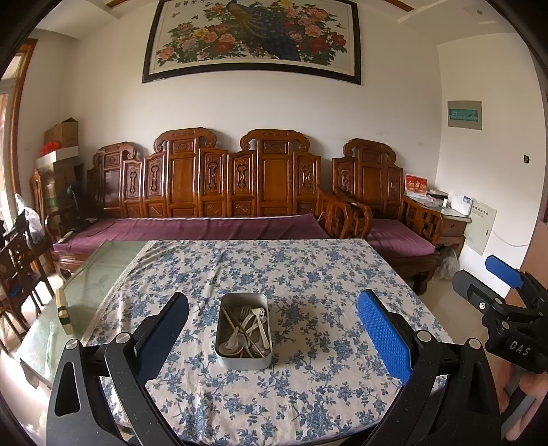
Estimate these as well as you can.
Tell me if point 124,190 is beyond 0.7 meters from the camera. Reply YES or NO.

YES

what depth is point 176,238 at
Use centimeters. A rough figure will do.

118 centimeters

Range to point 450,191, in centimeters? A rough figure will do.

154 centimeters

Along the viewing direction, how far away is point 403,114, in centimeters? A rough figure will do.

145 centimeters

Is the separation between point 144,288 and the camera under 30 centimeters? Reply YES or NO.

NO

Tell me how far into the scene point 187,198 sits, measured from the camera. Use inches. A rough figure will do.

59 inches

